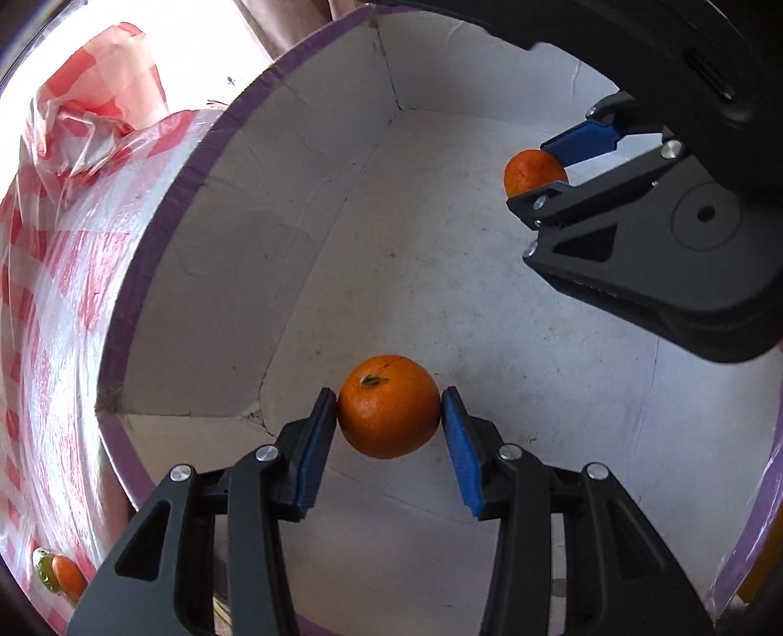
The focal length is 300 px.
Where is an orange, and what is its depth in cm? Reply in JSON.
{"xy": [390, 398], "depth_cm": 9.8}
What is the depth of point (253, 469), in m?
0.069
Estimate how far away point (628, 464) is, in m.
0.121
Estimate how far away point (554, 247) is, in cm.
7.4
